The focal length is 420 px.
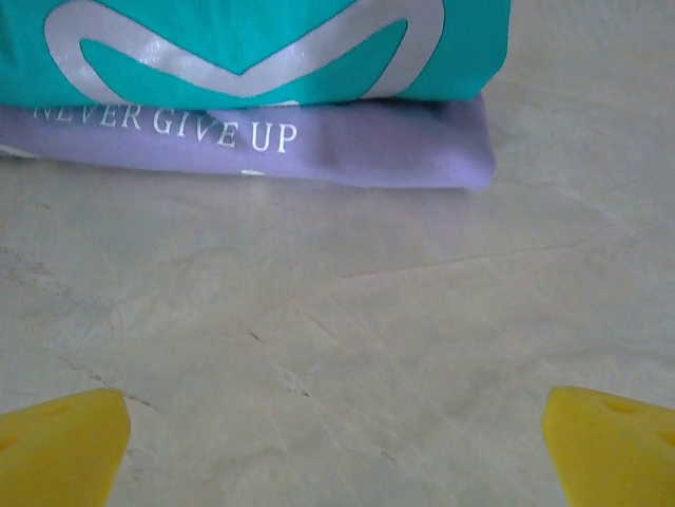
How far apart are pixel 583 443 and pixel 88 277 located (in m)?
0.170

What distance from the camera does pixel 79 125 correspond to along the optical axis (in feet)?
0.576

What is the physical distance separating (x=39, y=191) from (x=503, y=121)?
230 millimetres

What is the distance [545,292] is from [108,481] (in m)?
0.151

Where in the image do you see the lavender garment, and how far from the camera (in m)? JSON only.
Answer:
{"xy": [317, 148], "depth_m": 0.167}

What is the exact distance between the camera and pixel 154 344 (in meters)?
0.147

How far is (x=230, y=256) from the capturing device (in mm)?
168

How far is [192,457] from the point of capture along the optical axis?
0.126m

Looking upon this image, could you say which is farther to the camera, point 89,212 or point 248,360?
point 89,212

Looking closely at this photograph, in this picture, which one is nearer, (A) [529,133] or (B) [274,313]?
(B) [274,313]

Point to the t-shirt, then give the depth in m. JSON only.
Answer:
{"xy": [264, 49], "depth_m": 0.143}

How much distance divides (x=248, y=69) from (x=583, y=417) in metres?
0.145

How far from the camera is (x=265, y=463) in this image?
125mm

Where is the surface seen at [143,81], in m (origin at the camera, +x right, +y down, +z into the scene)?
(-0.070, -0.065, 0.154)

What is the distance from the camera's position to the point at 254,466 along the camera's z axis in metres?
0.124

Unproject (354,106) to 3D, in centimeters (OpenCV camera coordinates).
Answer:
(0.9, -5.8, 16.1)

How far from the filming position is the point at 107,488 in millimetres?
87

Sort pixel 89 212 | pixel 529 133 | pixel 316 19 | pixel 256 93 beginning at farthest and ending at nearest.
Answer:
pixel 529 133, pixel 89 212, pixel 256 93, pixel 316 19

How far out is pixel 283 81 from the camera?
0.504ft
